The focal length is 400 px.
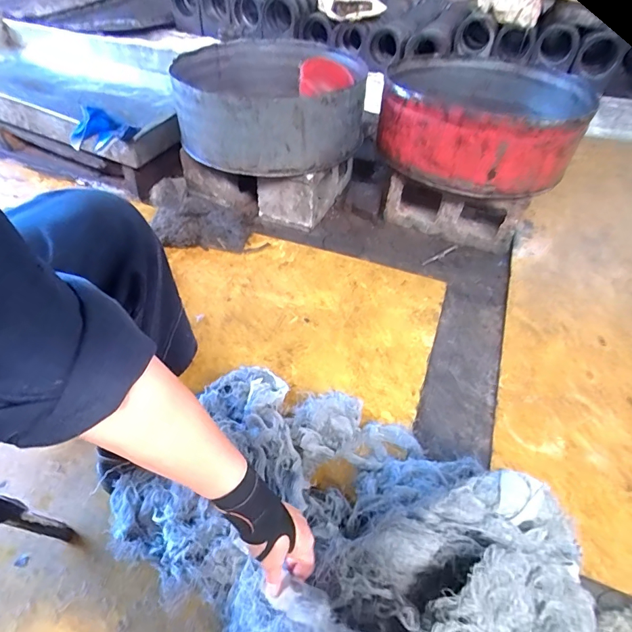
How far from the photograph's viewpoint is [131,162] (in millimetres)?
1221

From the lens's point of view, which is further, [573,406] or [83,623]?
[573,406]

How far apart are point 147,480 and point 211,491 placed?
0.326 metres

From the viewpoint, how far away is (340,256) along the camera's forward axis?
1132 millimetres

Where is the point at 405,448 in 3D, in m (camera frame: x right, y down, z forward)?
(0.164, 0.242, 0.739)

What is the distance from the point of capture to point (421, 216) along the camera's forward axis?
1.221 m

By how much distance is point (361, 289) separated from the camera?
3.433 feet

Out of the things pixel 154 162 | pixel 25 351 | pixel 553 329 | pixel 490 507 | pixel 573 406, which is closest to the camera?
pixel 25 351

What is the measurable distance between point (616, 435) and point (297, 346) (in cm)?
67.1

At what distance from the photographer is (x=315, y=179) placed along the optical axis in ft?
3.759

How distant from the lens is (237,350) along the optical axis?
0.916 metres

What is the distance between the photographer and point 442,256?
115.2cm

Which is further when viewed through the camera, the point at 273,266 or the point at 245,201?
the point at 245,201

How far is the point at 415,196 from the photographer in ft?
3.819

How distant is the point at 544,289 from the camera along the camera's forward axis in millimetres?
1053

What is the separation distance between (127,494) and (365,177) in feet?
4.121

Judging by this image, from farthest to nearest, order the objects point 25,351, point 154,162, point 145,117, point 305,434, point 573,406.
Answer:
1. point 145,117
2. point 154,162
3. point 573,406
4. point 305,434
5. point 25,351

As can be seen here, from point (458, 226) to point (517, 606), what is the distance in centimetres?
95.8

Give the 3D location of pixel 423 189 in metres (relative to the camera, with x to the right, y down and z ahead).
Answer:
(0.297, -0.351, 1.117)

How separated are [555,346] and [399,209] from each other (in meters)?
0.578

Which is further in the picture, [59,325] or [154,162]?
[154,162]

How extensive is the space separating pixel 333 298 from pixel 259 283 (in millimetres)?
203

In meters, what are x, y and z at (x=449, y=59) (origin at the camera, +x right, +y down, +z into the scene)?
(0.439, -0.840, 1.324)
